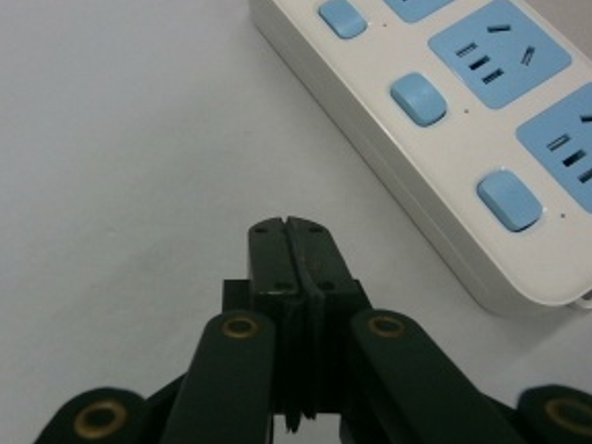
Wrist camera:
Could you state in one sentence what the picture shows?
The picture shows a closed black gripper near a white and light blue power strip on a pale surface.

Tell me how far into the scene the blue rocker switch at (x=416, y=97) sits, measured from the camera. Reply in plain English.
About 5.8 inches.

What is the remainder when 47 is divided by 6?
The remainder is 5.

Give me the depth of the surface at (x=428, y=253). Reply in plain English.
Roughly 6.5 inches.

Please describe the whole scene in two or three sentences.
A white power strip with light blue switches and socket panels lies diagonally across the upper right of a plain, pale surface. A black gripper with closed jaws and brass-coloured rings at its joints extends into the view from the bottom edge.

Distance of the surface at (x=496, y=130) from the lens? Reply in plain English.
Roughly 5.8 inches.

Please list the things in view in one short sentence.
A power strip, a black gripper and a pale surface are in view.

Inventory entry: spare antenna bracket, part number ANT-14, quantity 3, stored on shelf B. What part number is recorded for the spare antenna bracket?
ANT-14

